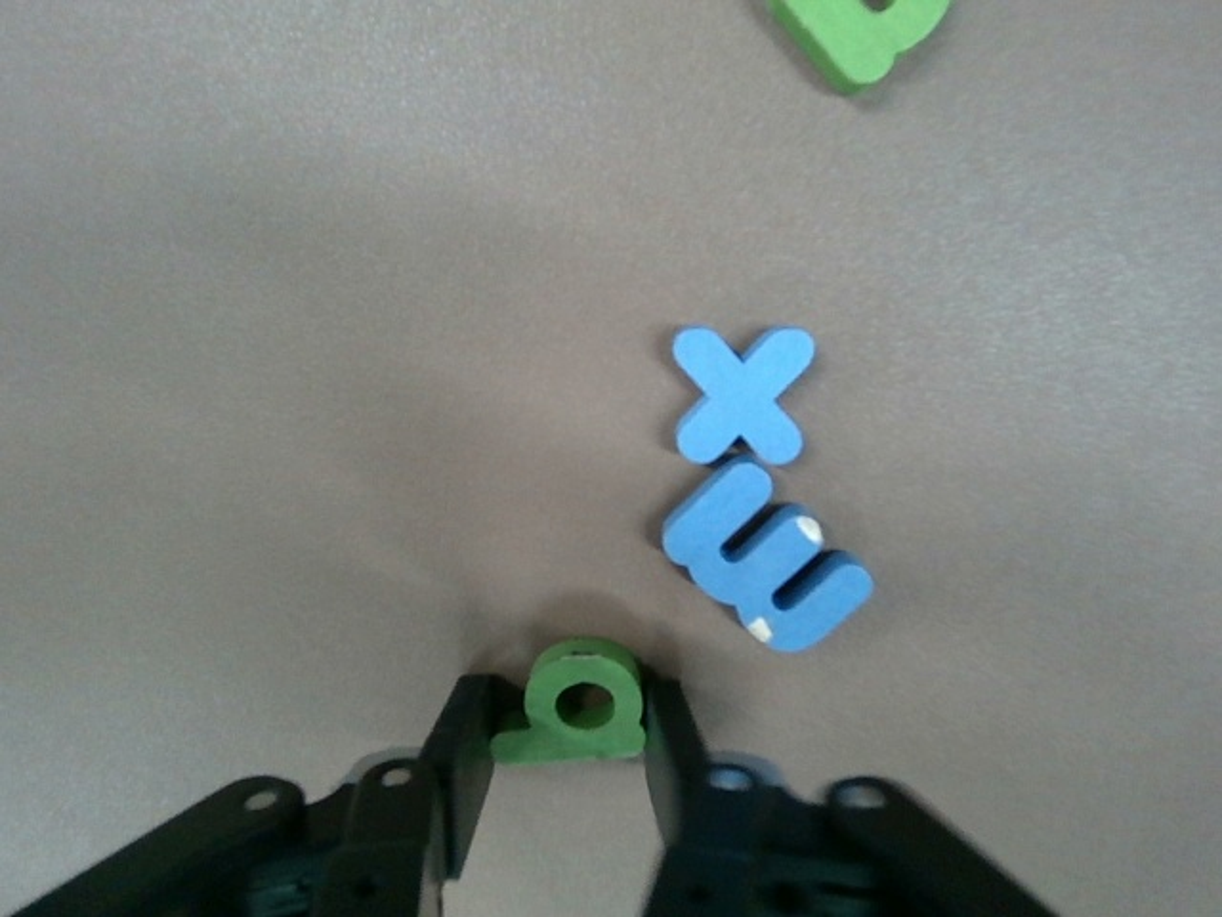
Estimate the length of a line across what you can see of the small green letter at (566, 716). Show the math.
Actual size ~ 2.5 cm
Endpoints: (561, 642), (569, 758)
Size in the image = sqrt((569 - 561)**2 + (758 - 642)**2) = 116 px
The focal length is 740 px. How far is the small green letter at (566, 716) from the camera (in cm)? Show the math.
Depth = focal length * actual size / size in the image = 740 * 2.5 / 116 = 15.9 cm
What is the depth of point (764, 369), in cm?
12.9
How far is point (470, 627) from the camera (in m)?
0.152
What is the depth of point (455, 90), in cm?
12.8
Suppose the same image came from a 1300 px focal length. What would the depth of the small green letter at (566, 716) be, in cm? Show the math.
Depth = focal length * actual size / size in the image = 1300 * 2.5 / 116 = 28.0 cm
